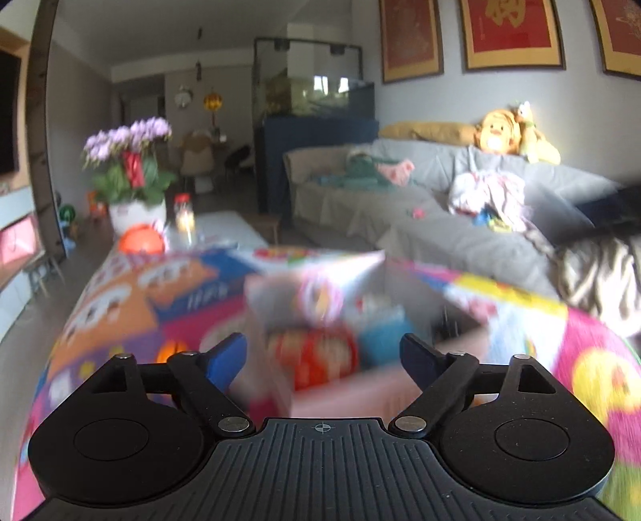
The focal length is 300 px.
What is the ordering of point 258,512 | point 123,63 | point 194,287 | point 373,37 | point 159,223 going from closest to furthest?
point 258,512
point 194,287
point 159,223
point 373,37
point 123,63

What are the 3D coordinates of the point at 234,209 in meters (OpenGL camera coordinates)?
(-0.901, 0.577, -2.996)

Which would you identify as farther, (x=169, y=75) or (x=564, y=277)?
(x=169, y=75)

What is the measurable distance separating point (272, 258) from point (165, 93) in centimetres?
562.9

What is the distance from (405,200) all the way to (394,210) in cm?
12.1

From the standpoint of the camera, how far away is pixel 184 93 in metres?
4.397

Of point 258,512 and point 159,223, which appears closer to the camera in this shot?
point 258,512

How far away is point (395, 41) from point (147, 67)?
179.00 inches

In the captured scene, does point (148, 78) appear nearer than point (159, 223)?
No

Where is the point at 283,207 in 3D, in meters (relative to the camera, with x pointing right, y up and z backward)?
(-0.280, 0.435, -2.215)

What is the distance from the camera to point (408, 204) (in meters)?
1.236

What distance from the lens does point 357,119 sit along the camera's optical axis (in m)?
2.192

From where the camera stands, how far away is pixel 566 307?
356mm

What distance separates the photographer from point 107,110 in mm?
3621

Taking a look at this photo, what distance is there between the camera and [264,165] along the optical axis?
214.6 centimetres

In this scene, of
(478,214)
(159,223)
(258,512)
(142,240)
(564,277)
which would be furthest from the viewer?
(478,214)

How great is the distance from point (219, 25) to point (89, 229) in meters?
3.336

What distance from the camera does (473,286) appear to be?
0.433 meters

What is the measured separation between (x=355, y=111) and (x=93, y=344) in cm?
254.4

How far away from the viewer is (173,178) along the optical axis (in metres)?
1.148

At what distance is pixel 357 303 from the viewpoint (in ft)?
1.207

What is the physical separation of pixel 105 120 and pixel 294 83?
375.5 cm

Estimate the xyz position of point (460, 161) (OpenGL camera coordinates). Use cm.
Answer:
(74.7, 55.3, -141.1)
